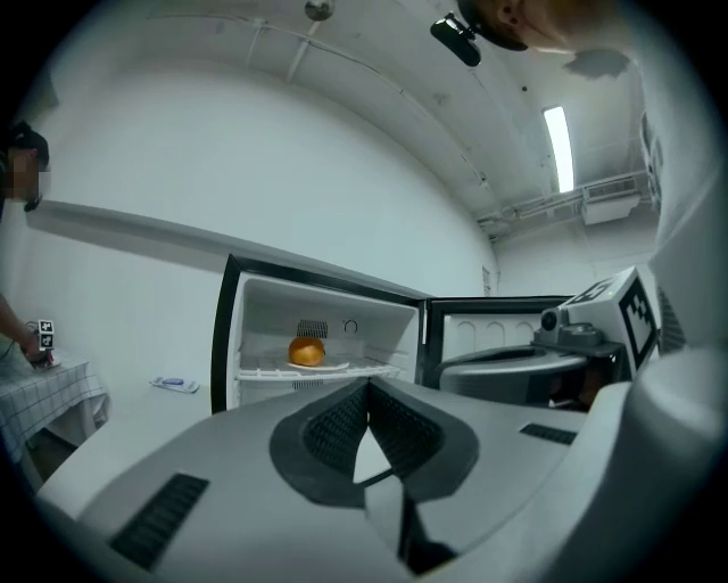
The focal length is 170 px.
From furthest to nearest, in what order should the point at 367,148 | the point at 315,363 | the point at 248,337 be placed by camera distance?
the point at 367,148 → the point at 248,337 → the point at 315,363

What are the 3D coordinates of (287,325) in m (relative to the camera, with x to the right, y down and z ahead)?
(-0.205, 0.088, 0.432)

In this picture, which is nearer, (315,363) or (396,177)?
(315,363)

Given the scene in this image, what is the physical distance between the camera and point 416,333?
0.404 metres

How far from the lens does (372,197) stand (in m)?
1.232

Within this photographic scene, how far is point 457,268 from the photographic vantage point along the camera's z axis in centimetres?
183.8

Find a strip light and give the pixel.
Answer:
[557,136]

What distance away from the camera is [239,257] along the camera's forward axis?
0.688 ft

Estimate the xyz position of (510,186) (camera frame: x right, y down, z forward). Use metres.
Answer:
(2.173, -1.582, 1.859)

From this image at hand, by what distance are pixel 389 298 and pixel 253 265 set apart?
0.859 feet

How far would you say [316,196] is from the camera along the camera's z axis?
3.197 feet

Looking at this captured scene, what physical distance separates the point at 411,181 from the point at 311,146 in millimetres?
1047

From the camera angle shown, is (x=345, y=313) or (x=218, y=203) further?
(x=218, y=203)

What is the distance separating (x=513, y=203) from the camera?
6.911 ft

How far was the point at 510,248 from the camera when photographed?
2614 mm

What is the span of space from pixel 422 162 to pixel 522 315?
226.1 cm

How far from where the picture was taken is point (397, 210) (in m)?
1.372

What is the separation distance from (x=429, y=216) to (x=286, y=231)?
1432 mm
